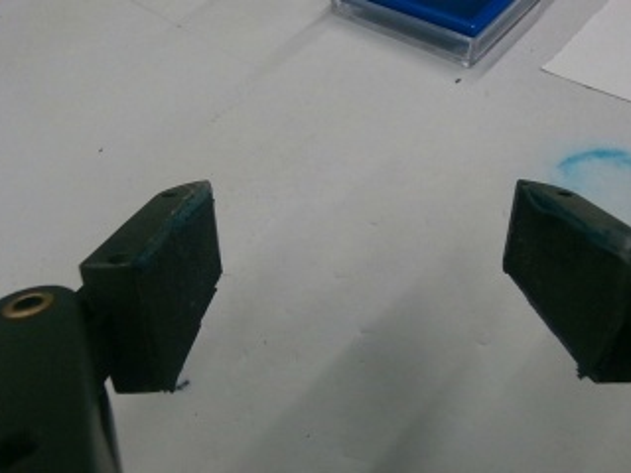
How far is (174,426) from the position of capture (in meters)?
0.13

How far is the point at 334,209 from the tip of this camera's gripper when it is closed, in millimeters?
56

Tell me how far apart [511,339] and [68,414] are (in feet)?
0.38

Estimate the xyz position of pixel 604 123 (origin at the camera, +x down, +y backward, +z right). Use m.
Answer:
(-0.044, -0.158, 0.112)

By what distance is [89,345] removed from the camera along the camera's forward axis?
66 millimetres

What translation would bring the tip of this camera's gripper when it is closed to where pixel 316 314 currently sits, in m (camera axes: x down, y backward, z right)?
(0.030, -0.035, -0.011)

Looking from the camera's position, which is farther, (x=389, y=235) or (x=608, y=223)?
(x=389, y=235)

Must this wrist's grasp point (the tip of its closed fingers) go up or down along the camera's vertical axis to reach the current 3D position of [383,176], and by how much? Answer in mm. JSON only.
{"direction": "up", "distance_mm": 19}

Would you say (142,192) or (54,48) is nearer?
(142,192)

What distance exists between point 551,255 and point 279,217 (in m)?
0.10

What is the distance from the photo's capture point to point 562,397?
0.11m

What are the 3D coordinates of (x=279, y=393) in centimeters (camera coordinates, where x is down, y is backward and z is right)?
(4.8, -13.1, -1.1)

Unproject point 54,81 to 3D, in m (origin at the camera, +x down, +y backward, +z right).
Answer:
(-0.086, -0.246, -0.145)

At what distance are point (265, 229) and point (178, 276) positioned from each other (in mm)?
80

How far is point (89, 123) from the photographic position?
0.22m

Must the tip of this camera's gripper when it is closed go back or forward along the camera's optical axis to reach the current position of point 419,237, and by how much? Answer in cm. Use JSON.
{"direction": "forward", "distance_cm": 4.2}

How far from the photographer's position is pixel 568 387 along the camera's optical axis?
0.378 ft

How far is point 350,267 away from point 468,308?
4.2cm

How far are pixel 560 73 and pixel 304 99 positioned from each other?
0.11 meters

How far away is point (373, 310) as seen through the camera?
0.14 meters

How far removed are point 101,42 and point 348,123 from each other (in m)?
0.17

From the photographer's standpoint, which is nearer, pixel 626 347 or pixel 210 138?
pixel 626 347

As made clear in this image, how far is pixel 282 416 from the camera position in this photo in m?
0.13

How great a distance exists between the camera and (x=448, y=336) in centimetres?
12.9

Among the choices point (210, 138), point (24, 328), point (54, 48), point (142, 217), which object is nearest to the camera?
point (24, 328)

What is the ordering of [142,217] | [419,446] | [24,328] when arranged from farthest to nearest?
[419,446] → [142,217] → [24,328]

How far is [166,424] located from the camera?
0.438ft
